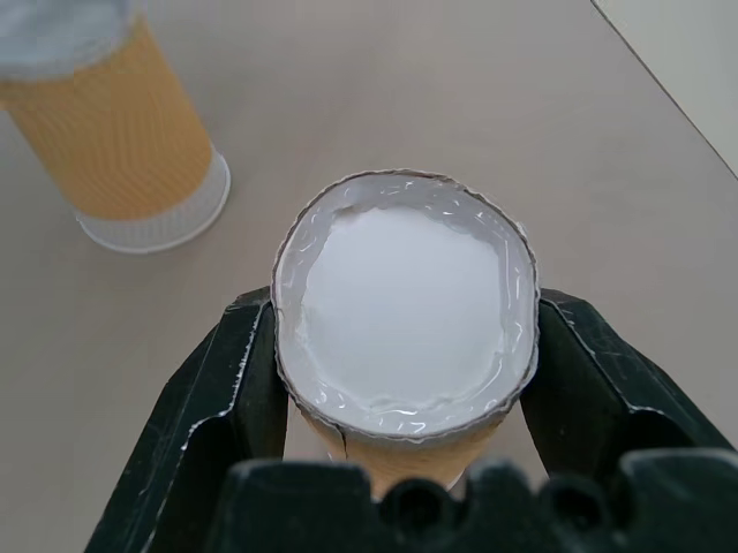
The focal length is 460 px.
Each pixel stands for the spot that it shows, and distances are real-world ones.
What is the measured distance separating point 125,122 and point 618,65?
11.84 inches

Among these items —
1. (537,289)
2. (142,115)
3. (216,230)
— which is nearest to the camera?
(537,289)

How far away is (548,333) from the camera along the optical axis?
0.081 metres

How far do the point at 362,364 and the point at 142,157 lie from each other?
13.5 centimetres

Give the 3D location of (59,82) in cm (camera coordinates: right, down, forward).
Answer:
(-9.4, -6.0, 14.0)

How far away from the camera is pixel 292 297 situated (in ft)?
0.289

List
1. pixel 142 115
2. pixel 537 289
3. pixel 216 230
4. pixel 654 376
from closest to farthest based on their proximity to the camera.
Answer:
pixel 654 376 → pixel 537 289 → pixel 142 115 → pixel 216 230

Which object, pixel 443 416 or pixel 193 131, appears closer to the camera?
pixel 443 416

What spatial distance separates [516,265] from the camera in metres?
0.089

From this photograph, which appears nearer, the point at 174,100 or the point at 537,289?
the point at 537,289

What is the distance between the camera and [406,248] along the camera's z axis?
0.307 feet

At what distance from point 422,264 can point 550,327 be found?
0.087 feet

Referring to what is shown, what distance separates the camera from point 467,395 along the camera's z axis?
78 millimetres

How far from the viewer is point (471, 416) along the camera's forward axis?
7.5 cm

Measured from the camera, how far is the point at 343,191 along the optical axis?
0.097m

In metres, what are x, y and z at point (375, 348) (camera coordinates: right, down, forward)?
(0.002, 0.013, 0.084)

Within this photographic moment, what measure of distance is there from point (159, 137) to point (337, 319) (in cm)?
12.6

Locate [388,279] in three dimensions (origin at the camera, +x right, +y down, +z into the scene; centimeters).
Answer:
(0.5, 0.1, 9.0)

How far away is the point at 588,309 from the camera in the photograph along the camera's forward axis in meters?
0.080

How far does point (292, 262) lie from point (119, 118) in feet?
0.354

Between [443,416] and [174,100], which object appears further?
[174,100]

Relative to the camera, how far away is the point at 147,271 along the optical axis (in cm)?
21.0
